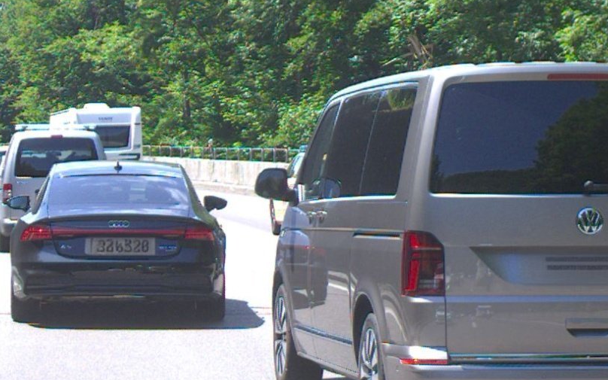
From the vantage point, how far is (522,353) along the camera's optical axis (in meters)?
12.0

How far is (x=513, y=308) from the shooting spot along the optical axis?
12013 mm

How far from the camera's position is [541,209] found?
12050 mm

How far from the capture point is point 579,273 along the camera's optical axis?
11767 millimetres

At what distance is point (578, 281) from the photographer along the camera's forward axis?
39.6 feet

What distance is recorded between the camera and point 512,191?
12.2 m

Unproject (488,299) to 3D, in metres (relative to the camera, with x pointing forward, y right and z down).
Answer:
(11.94, 0.85, 0.50)

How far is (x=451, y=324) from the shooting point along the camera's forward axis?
1203cm

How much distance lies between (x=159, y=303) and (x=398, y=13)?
178ft

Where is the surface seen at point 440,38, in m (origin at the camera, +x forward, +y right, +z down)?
(72.43, 3.82, -4.19)

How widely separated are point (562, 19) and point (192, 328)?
42938 millimetres

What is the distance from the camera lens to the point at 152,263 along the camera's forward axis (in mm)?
21120

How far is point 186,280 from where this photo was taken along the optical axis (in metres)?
21.2

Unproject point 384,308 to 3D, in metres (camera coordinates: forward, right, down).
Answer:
(12.69, 0.39, 0.57)
